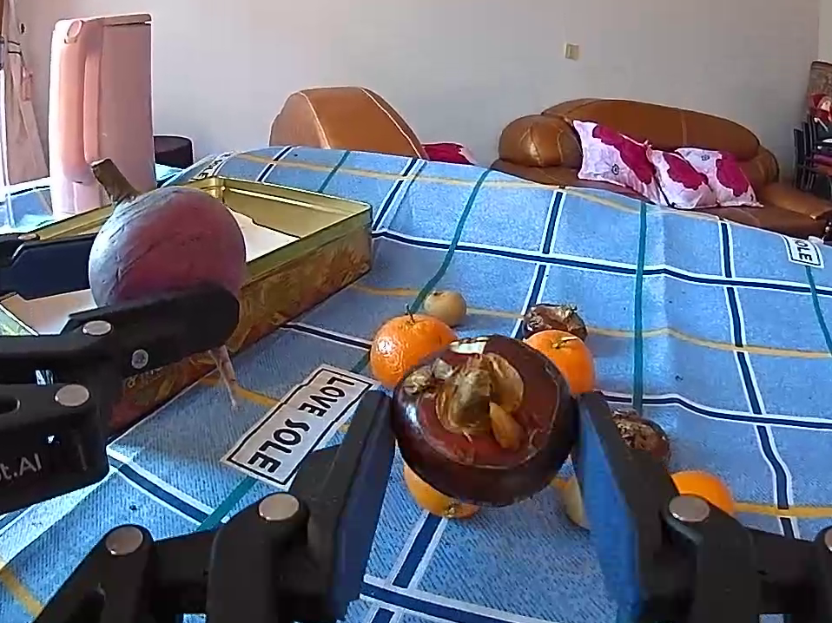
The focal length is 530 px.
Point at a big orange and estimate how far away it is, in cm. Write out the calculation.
Position in the image: (412, 337)
Edge pixels: (371, 369), (436, 319)
Size in pixels = sqrt((436 - 371)^2 + (369 - 319)^2) = 82 px
Actual size: about 4.3 cm
Distance from the camera = focal length * actual size / size in pixels = 530 * 4.3 / 82 = 27.8 cm
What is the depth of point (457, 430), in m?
0.10
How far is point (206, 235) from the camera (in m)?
0.14
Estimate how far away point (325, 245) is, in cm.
35.9
